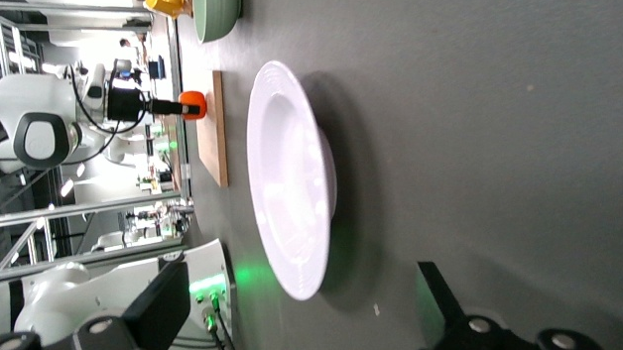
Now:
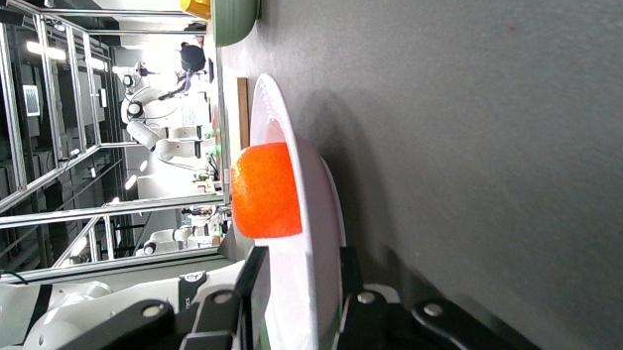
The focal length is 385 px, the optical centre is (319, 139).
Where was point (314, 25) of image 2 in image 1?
[307, 25]
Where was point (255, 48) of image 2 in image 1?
[234, 43]
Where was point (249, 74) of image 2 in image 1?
[224, 67]
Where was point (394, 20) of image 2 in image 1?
[373, 23]
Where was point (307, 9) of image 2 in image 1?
[299, 13]
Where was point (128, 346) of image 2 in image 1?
on the gripper
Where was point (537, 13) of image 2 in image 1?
[447, 23]
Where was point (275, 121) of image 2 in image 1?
[278, 95]
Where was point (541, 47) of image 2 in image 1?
[449, 38]
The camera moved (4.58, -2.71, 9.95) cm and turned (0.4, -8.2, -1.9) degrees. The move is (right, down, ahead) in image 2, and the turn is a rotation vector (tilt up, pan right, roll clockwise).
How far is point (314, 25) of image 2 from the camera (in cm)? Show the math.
In image 1: (307, 25)
Lens distortion: small
With the camera's turn undone = (307, 25) rotated by (-0.4, 8.2, 1.9) degrees = (366, 28)
Shift in x = 366 - 314 = 52 px
Pixels from centre = 366 - 319 = 47 px
Depth = (focal length * move right - pixels from centre * move ahead) / shift = (385 * 4.58 - 47 * 9.95) / 52 = (1763.3 - 467.65) / 52 = 1295.65 / 52 = 24.9 cm
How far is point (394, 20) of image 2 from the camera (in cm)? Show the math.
In image 1: (373, 23)
Lens distortion: small
With the camera's turn undone = (373, 23) rotated by (-0.4, 8.2, 1.9) degrees = (435, 25)
Shift in x = 435 - 394 = 41 px
Pixels from centre = 435 - 319 = 116 px
Depth = (focal length * move right - pixels from centre * move ahead) / shift = (385 * 4.58 - 116 * 9.95) / 41 = (1763.3 - 1154.2) / 41 = 609.1 / 41 = 14.9 cm
